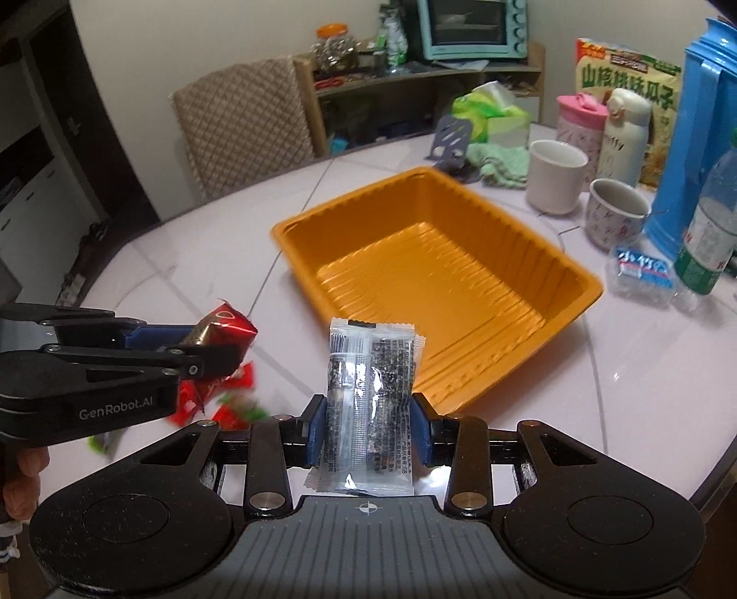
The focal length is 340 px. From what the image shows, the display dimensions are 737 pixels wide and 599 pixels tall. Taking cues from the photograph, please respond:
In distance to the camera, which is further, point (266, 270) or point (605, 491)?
point (266, 270)

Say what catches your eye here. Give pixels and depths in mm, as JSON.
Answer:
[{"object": "green cloth", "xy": [502, 161], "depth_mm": 464}, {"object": "chair", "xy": [244, 123], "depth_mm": 975}, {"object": "tray", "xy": [570, 277], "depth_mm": 269}]

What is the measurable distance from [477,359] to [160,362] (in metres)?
0.254

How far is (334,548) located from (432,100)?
157.3cm

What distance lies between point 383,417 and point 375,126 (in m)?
1.418

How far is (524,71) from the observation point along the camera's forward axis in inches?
37.52

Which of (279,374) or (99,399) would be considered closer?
(99,399)

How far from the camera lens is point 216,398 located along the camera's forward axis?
1.030 ft

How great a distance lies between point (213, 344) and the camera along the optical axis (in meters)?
0.180

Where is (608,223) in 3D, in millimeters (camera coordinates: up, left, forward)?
(112, -285, 327)

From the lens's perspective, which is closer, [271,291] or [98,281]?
[271,291]

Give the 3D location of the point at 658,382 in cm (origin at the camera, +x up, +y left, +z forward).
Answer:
(-6.4, -28.6, 24.6)

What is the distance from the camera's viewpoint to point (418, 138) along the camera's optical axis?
630 mm

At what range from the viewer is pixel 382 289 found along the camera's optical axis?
1.215 feet

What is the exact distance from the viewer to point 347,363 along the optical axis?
0.145 m

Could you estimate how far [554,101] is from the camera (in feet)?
3.244

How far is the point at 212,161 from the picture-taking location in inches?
40.06

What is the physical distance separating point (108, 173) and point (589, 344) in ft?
10.828
